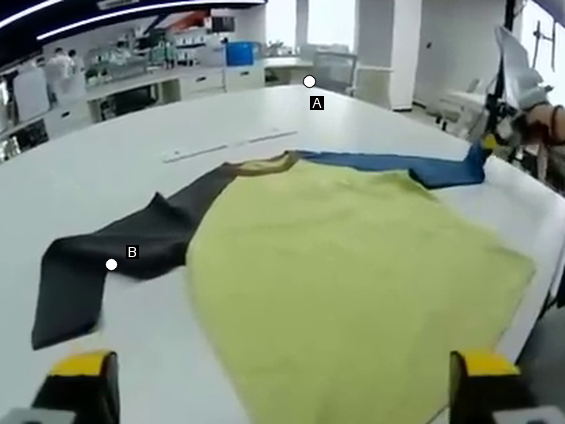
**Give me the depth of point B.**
272 mm

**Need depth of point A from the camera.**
2800 mm

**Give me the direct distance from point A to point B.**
2945 mm

